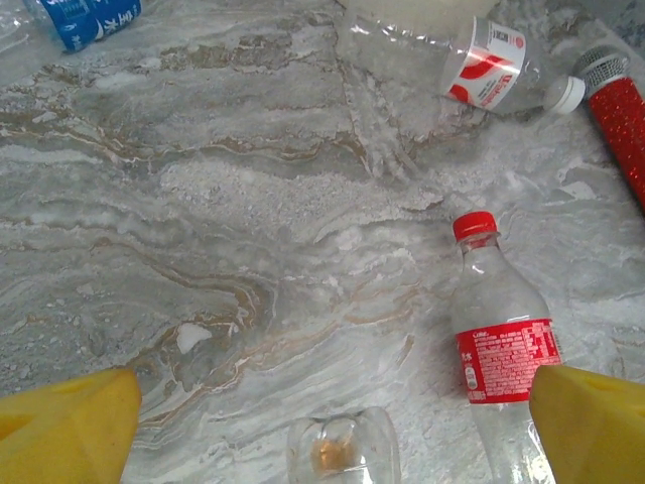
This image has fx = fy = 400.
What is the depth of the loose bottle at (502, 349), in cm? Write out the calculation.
Real size: about 5.7 cm
Opposite edges: (461, 359), (555, 338)
Size in pixels = sqrt((555 - 461)^2 + (359 - 338)^2) = 96 px
Depth = focal length * real size / size in pixels = 400 * 5.7 / 96 = 23.8 cm
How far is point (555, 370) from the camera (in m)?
0.084
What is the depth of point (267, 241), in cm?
29.4
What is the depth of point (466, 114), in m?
0.378
